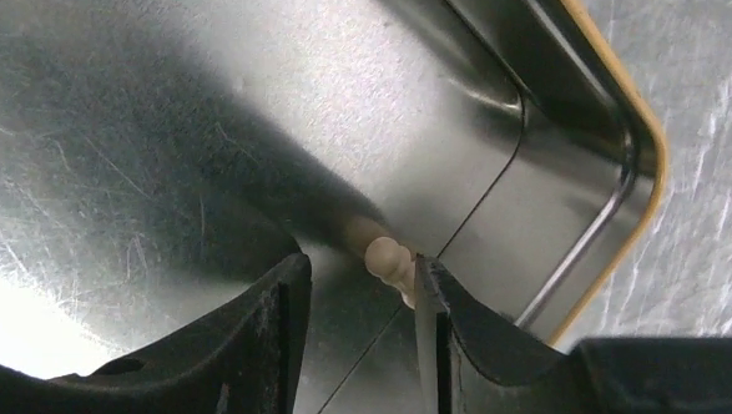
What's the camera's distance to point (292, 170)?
14.4 cm
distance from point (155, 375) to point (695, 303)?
28.0 cm
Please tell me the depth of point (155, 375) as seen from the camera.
7.0 cm
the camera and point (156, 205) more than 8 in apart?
no
